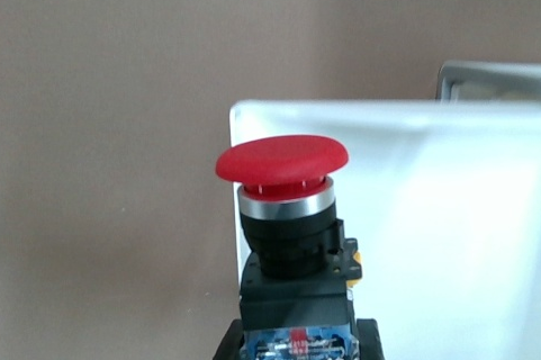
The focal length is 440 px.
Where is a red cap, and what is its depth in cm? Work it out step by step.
Position in the image: (278, 167)
Endpoints: (217, 175), (347, 160)
Size in the image = √((347 - 217)² + (175 - 160)²) = 131 px
Actual size ≈ 3.9 cm
Depth = focal length × actual size / size in the image = 440 × 3.9 / 131 = 13.1 cm
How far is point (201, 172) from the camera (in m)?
0.38
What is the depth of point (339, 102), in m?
0.37
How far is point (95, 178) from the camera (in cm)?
36.4
